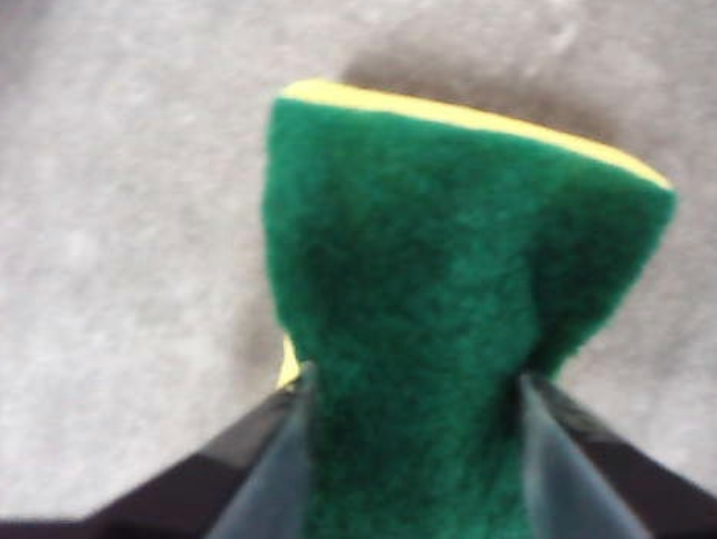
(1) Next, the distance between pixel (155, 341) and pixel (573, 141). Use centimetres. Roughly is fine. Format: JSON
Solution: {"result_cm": 10}
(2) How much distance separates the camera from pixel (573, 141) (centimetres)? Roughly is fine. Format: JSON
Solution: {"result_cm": 14}
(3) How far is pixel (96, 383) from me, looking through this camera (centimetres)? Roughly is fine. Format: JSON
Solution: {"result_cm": 16}
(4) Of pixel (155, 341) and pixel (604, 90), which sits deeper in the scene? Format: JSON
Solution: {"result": "pixel (155, 341)"}
